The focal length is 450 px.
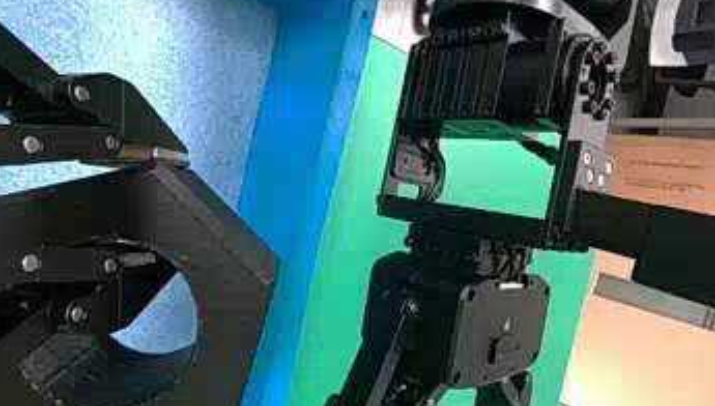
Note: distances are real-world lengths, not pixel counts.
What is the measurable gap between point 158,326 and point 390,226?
254 mm

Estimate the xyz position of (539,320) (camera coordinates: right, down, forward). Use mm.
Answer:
(94, 60, 226)

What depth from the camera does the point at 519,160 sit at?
2.080 feet

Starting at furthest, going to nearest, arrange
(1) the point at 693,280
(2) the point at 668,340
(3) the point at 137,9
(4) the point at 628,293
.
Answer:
(4) the point at 628,293 > (2) the point at 668,340 > (3) the point at 137,9 > (1) the point at 693,280

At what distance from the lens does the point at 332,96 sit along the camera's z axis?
12.02 inches

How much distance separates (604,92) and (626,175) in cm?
240.2

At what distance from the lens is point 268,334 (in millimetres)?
317

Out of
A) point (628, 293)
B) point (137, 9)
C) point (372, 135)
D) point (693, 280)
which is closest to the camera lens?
point (693, 280)

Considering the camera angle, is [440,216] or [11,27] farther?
[11,27]

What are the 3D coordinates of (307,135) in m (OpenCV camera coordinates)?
(-0.035, -0.048, 0.319)

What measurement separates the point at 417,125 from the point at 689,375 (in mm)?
2243

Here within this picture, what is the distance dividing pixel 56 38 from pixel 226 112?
11.6 centimetres

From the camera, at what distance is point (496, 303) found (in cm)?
19.6

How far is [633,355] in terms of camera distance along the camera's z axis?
2.012 meters

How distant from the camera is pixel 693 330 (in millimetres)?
1883

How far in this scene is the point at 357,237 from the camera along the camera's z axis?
0.474 metres

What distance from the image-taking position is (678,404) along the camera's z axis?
71.79 inches

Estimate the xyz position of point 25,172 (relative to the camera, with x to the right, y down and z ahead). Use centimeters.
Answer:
(-20.3, -1.8, 27.6)

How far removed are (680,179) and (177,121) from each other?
2.390 meters

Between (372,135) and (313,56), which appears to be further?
(372,135)

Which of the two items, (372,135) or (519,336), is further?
(372,135)

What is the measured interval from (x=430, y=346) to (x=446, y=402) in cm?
49.7

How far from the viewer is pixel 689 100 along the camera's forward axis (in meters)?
2.340
